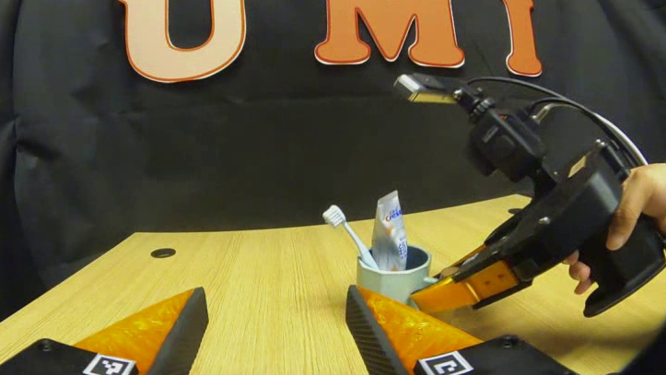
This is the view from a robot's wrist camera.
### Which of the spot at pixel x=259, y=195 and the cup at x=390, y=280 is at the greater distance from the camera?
The spot at pixel x=259, y=195.

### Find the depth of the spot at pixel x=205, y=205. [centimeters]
61.7 centimetres.

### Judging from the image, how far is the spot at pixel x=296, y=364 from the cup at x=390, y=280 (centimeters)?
14.5 centimetres.

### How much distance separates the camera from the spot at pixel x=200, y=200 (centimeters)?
61.1 centimetres.

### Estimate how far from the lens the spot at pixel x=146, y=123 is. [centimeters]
52.8 centimetres.

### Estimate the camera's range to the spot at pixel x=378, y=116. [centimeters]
63.3 centimetres.

